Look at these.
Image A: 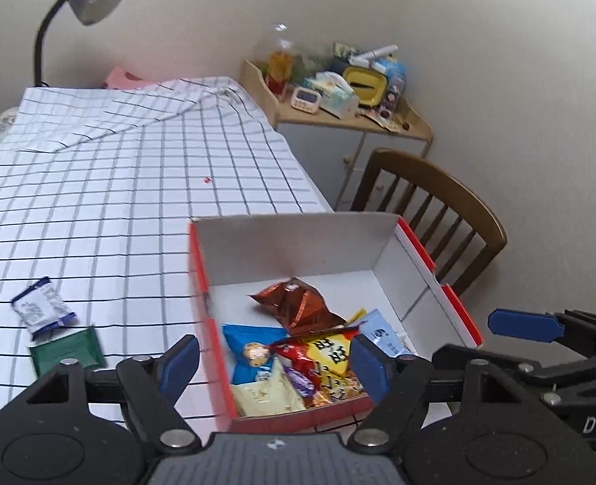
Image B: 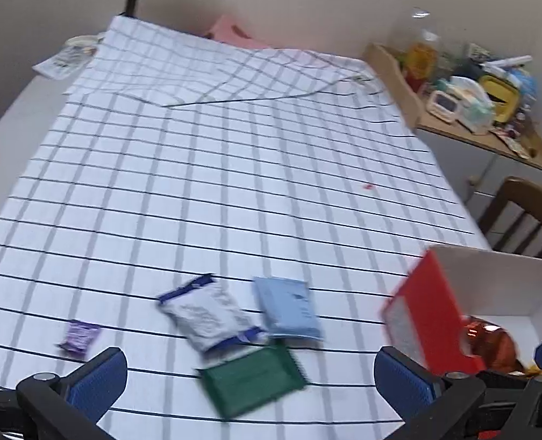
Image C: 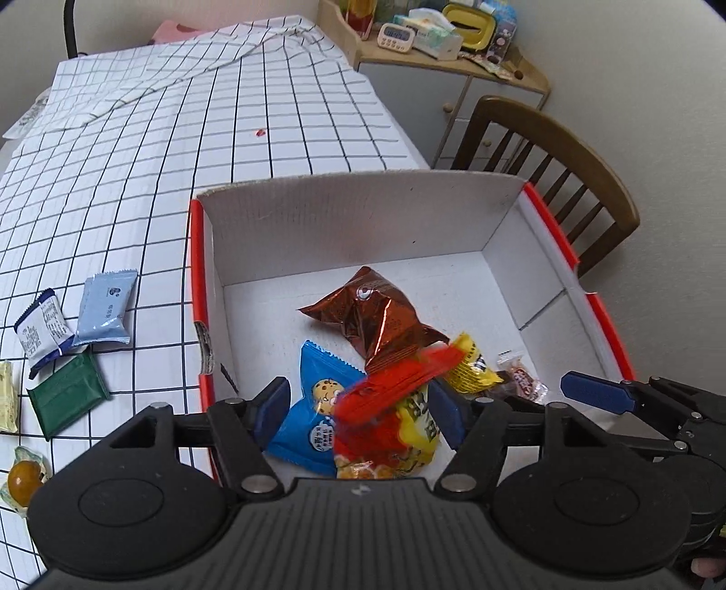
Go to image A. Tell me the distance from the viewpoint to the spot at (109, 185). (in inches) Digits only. 20.0
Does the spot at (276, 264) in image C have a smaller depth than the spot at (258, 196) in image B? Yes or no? Yes.
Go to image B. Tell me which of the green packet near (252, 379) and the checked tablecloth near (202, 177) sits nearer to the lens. green packet
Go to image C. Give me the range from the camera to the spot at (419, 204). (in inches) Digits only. 10.8
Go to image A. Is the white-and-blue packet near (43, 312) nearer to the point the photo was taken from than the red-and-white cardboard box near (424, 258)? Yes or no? Yes.
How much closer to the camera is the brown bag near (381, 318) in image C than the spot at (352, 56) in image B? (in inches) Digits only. 33.1
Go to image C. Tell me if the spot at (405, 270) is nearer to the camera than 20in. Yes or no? Yes.
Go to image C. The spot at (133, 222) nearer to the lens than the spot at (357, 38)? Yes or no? Yes.
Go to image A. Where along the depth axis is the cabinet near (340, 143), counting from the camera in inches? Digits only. 37.8
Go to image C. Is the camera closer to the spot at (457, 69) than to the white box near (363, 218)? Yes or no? No.
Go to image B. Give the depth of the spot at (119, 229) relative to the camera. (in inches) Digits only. 16.7
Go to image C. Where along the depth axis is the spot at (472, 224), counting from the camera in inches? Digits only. 12.4
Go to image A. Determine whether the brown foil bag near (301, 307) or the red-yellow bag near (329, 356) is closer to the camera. red-yellow bag
